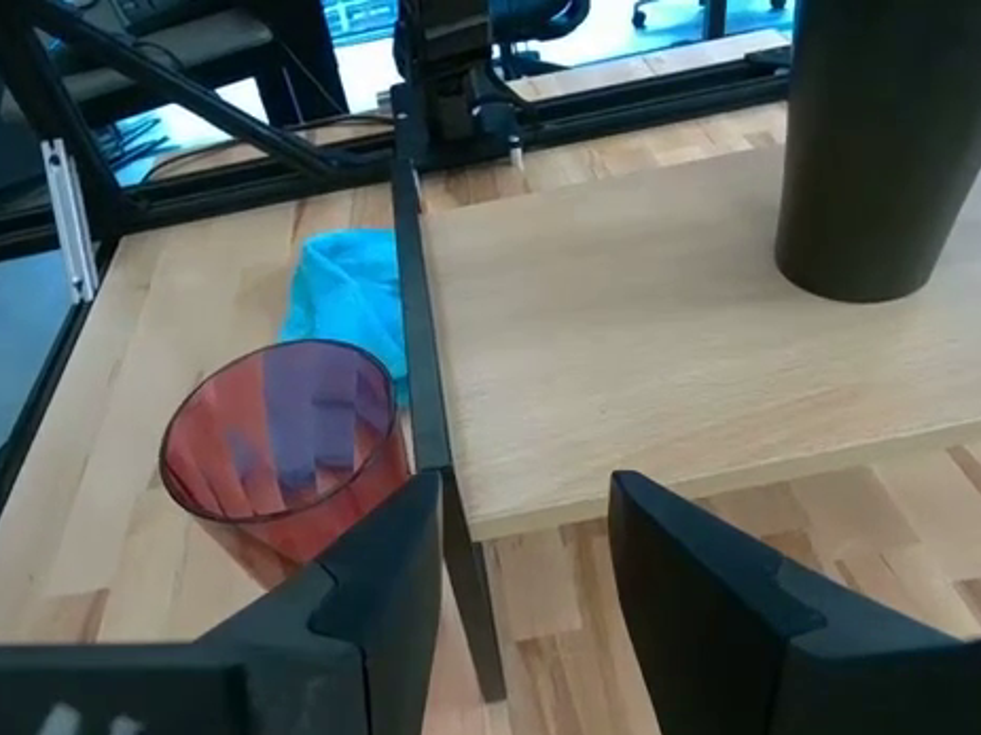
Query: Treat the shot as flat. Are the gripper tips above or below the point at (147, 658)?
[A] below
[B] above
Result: B
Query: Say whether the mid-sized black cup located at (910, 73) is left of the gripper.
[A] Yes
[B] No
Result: B
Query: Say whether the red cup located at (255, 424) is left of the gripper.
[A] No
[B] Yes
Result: B
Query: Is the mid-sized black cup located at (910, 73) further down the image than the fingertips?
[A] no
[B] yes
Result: A
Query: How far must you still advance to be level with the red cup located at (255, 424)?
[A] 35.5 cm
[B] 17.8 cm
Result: B
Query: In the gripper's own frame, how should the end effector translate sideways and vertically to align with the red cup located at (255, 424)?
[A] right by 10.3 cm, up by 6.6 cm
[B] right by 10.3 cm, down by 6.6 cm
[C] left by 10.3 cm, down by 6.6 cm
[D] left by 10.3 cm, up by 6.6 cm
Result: C
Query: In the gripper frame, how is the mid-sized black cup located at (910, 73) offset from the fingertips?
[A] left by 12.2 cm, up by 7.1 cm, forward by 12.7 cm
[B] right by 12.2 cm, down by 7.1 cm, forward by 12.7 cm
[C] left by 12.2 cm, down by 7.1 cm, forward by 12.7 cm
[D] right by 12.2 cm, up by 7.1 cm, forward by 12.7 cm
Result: D
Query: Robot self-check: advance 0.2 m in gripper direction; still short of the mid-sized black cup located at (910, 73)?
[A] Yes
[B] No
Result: B
